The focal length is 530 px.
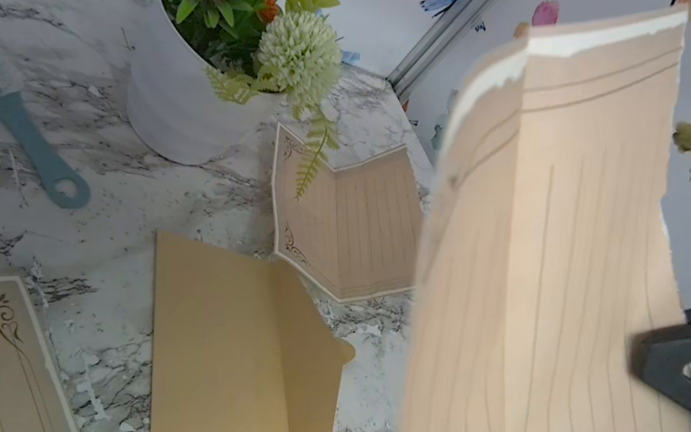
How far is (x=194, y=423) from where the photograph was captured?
376 millimetres

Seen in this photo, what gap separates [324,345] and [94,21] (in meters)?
0.37

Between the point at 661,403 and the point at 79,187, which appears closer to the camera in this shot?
the point at 661,403

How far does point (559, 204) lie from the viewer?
15.3 centimetres

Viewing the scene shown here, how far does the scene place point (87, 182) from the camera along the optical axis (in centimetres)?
43.0

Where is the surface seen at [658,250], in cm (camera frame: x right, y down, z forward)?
(10.6, 1.1, 17.6)

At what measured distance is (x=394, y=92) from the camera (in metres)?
0.96

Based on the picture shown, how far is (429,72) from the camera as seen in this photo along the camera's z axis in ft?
3.08

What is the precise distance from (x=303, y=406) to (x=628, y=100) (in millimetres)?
348

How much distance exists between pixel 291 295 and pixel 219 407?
4.73 inches

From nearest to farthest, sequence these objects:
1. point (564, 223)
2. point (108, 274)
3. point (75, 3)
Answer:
point (564, 223) < point (108, 274) < point (75, 3)

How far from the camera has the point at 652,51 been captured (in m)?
0.15

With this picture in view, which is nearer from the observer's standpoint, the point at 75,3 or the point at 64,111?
the point at 64,111

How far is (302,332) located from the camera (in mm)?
462

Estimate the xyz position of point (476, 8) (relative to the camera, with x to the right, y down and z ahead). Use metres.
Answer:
(0.210, -0.307, 0.861)

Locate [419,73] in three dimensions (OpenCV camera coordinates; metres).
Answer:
(0.131, -0.228, 0.930)

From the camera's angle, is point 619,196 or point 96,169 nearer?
point 619,196

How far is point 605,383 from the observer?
17.8 centimetres

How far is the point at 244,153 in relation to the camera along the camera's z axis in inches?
22.71

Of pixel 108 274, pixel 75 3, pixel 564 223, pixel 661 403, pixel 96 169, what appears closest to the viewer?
pixel 564 223

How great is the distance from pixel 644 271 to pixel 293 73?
0.30 metres

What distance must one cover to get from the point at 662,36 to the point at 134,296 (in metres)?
0.37

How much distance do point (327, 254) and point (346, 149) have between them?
0.610 ft
